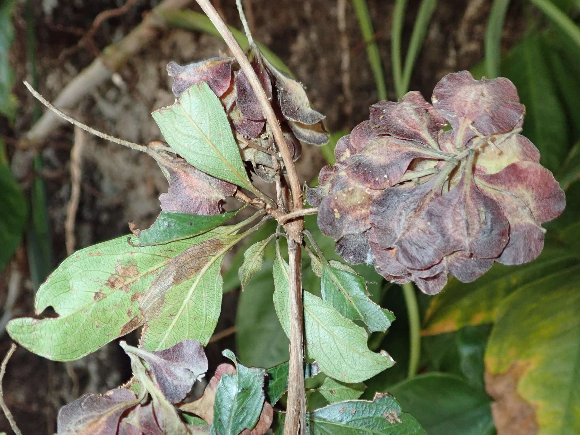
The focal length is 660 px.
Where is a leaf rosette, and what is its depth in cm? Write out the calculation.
Location: (439, 185)
Endpoints: (319, 217), (538, 159)
Apparent size = √((538 - 319)² + (217 - 159)²) = 227 px
Real size ≈ 6.2 cm
Depth = focal length × real size / apparent size = 660 × 6.2 / 227 = 18.0 cm
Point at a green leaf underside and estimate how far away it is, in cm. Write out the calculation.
Location: (109, 298)
Endpoints: (8, 329), (217, 267)
Apparent size = √((217 - 8)² + (329 - 267)²) = 218 px
Real size ≈ 6.6 cm
Depth = focal length × real size / apparent size = 660 × 6.6 / 218 = 20.0 cm
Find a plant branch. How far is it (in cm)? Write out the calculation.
Location: (86, 127)
Endpoints: (23, 81), (149, 153)
Apparent size = √((149 - 23)² + (153 - 81)²) = 145 px
Real size ≈ 4.3 cm
Depth = focal length × real size / apparent size = 660 × 4.3 / 145 = 19.6 cm
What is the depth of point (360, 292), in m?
0.20
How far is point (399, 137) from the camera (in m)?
0.18
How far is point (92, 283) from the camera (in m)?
0.20
